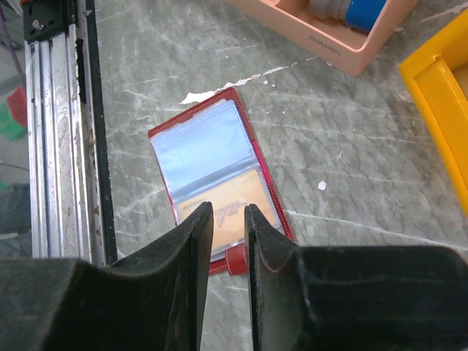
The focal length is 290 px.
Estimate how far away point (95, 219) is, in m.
0.333
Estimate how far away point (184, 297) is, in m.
0.071
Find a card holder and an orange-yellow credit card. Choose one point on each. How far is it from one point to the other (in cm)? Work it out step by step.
Card holder: pixel (210, 159), depth: about 27.4 cm
Orange-yellow credit card: pixel (243, 190), depth: about 26.0 cm
Gap across the image: about 4.3 cm
Depth gap = 27.4 - 26.0 = 1.4 cm
Total distance = sqrt(gap across the image^2 + depth gap^2) = sqrt(4.3^2 + 1.4^2) = 4.5 cm
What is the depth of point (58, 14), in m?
0.372
